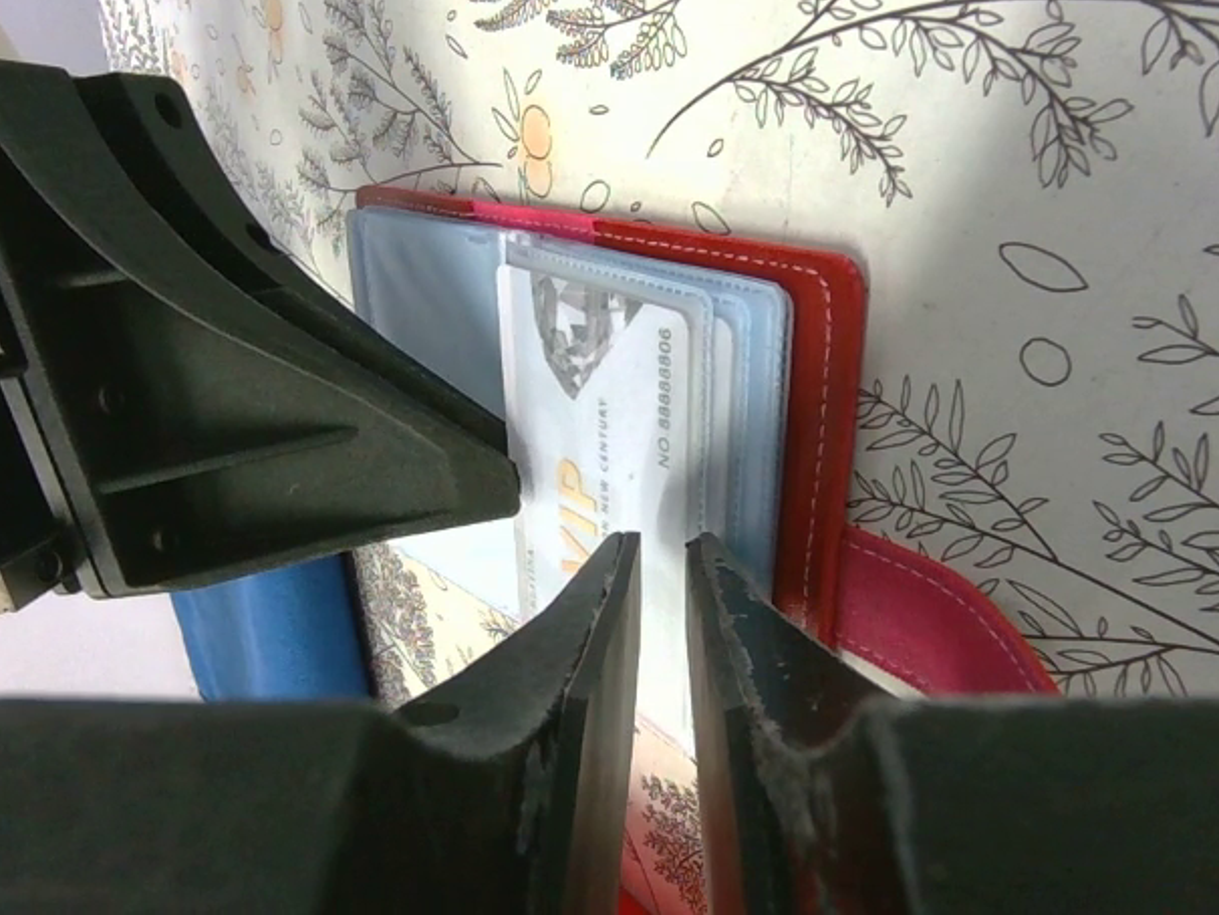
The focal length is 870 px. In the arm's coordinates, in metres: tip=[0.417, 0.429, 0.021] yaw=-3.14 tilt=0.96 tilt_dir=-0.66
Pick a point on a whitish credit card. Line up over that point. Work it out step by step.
Whitish credit card: pixel (597, 361)
Spot straight below the gripper: (721, 524)
Gap right in the image ≈ -0.022 m
Gap up in the image ≈ 0.028 m
Image right, in the arm's axes = (cos(yaw), sin(yaw)) = (cos(-3.14), sin(-3.14)) = (-1.000, -0.002)
Image up, in the arm's axes = (-sin(yaw), cos(yaw)) = (0.002, -1.000)
Move = gap right * image right + gap up * image up = -0.022 * (-1.000, -0.002) + 0.028 * (0.002, -1.000) = (0.022, -0.028) m
Target = tip + move = (0.417, 0.429) + (0.022, -0.028) = (0.439, 0.401) m
Distance to move = sqrt(0.022^2 + (-0.028)^2) = 0.036 m
Lined up to begin with (within 0.02 m)? 0.036 >= 0.02, so no
